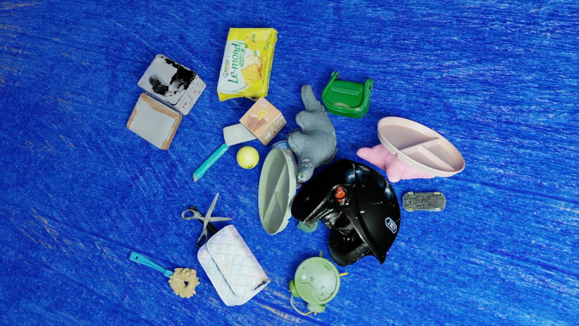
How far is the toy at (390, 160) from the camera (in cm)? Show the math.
Edges: (357, 152), (433, 176)
Physical size ≈ 20.4 cm
Size in the image = √((433 - 357)² + (176 - 152)²) = 80 px
Focal length ≈ 420 px
Distance = focal length · physical size / size in the image = 420 · 20.4 / 80 = 107.1 cm
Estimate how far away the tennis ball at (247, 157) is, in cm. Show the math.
Edges: (247, 145), (247, 168)
Physical size ≈ 6.7 cm
Size in the image = 168 - 145 = 23 px
Distance = focal length · physical size / size in the image = 420 · 6.7 / 23 = 122.3 cm
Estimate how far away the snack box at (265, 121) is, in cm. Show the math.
Edges: (250, 108), (277, 133)
Physical size ≈ 10.5 cm
Size in the image = √((277 - 250)² + (133 - 108)²) = 37 px
Distance = focal length · physical size / size in the image = 420 · 10.5 / 37 = 119.2 cm
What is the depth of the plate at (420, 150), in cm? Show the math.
Edges: (377, 124), (462, 170)
Physical size ≈ 23.7 cm
Size in the image = √((462 - 377)² + (170 - 124)²) = 97 px
Distance = focal length · physical size / size in the image = 420 · 23.7 / 97 = 102.6 cm
